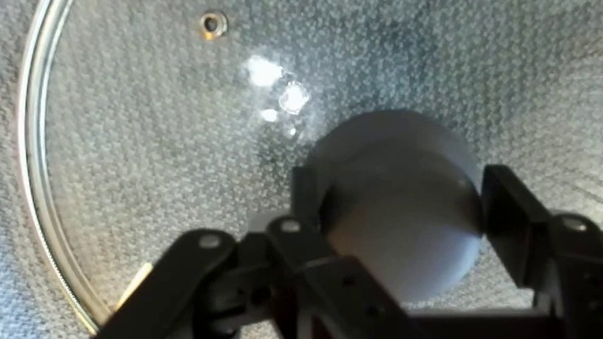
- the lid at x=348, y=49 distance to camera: 19 cm
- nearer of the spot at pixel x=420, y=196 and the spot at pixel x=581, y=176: the spot at pixel x=420, y=196
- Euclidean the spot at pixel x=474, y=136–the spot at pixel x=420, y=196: 7 cm
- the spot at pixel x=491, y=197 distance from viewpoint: 16 cm
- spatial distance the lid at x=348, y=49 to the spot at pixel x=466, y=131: 6 cm
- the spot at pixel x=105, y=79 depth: 20 cm
